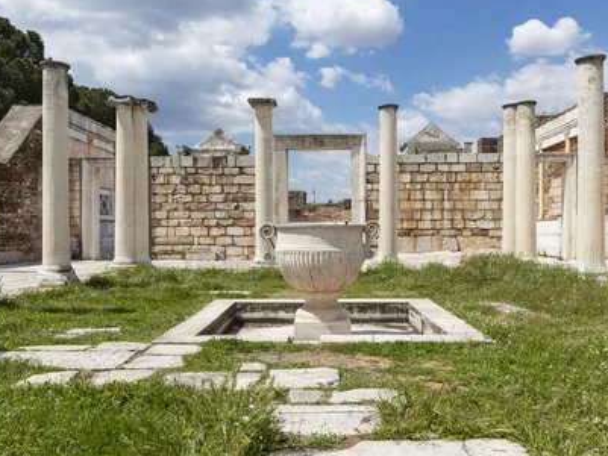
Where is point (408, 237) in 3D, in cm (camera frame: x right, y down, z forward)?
(319, 28, 1651)

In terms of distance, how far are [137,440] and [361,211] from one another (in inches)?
531

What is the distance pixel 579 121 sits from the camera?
10.4 metres

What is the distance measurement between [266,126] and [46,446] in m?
11.7

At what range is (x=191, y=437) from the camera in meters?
2.54

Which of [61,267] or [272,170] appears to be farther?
[272,170]

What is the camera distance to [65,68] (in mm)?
10525

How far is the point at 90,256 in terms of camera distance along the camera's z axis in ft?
57.4

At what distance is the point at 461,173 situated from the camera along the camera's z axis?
53.9 feet

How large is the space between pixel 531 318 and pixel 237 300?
12.4ft

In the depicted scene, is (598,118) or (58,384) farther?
(598,118)

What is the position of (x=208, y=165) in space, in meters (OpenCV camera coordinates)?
(-2.90, -1.89, 16.72)

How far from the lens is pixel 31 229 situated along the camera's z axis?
1771 cm

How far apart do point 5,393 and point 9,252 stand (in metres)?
15.2

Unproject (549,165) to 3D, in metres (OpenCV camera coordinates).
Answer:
(10.91, -2.76, 24.01)

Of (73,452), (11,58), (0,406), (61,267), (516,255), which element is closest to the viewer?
(73,452)

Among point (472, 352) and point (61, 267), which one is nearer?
point (472, 352)

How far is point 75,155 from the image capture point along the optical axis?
19.3 metres

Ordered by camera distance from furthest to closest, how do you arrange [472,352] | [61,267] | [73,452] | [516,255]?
[516,255] → [61,267] → [472,352] → [73,452]

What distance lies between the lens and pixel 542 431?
2.60 meters

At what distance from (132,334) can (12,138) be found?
1455 centimetres

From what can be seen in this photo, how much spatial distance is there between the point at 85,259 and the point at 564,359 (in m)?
16.0

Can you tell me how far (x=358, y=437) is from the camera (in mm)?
2733
